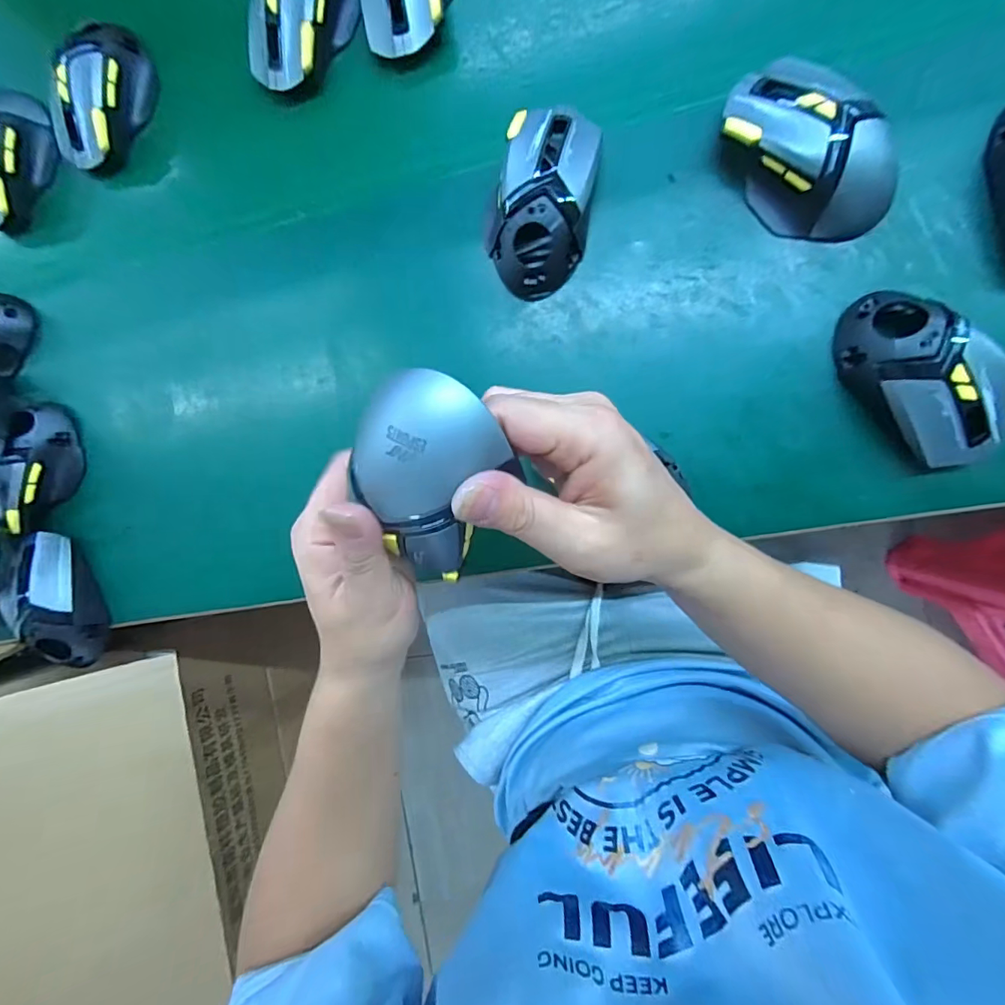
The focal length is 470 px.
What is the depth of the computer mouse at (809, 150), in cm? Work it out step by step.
Opposite edges: (808, 60), (808, 241)
Real size ≈ 11.3 cm
Apparent size = 241 - 60 = 181 px
Depth = focal length * real size / apparent size = 470 * 11.3 / 181 = 29.3 cm
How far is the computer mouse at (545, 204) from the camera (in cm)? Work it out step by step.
Opposite edges: (562, 108), (525, 302)
Real size ≈ 13.6 cm
Apparent size = sqrt((562 - 525)^2 + (302 - 108)^2) = 197 px
Depth = focal length * real size / apparent size = 470 * 13.6 / 197 = 32.4 cm
